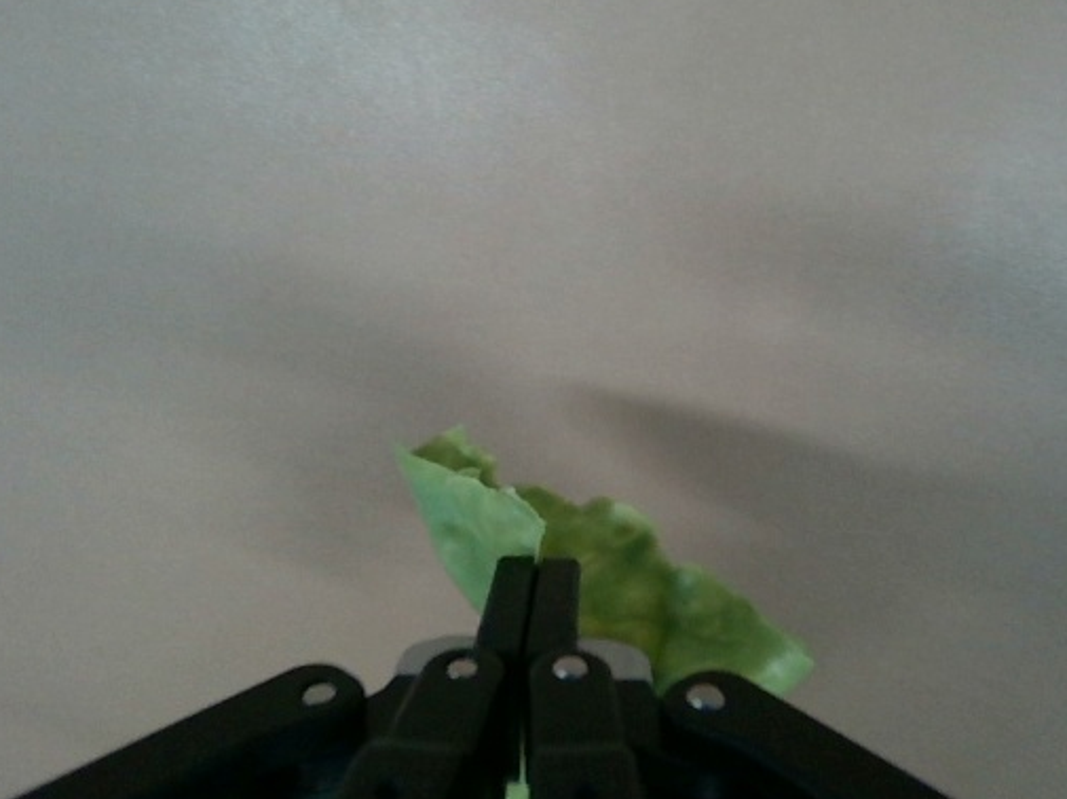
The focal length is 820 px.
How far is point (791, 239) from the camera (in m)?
0.273
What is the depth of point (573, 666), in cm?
11.8
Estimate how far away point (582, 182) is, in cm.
27.6
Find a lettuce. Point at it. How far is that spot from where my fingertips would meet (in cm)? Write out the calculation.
Where the fingertips would meet: pixel (536, 629), depth ≈ 16.4 cm
Lettuce: pixel (645, 601), depth ≈ 16.5 cm
Ahead = object depth − fingertip depth = 16.5 − 16.4 = 0.1 cm
Right of the fingertips ≈ 2.2 cm
Down from the fingertips ≈ -0.5 cm
Total distance = √(ahead² + right² + down²) = √(0.1² + 2.2² + (-0.5)²) = 2.3 cm
